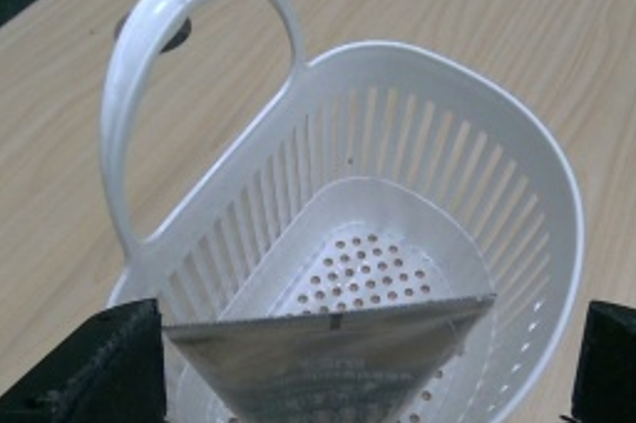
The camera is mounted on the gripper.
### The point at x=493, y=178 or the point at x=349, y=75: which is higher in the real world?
The point at x=349, y=75 is higher.

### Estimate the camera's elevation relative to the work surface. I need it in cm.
The camera is at 23.6 cm.

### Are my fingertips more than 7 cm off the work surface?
yes

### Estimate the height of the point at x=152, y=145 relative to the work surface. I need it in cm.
It's 0.0 cm up.

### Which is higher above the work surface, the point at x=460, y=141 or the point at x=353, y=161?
It's the point at x=460, y=141.

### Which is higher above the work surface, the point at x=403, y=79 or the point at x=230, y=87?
It's the point at x=403, y=79.

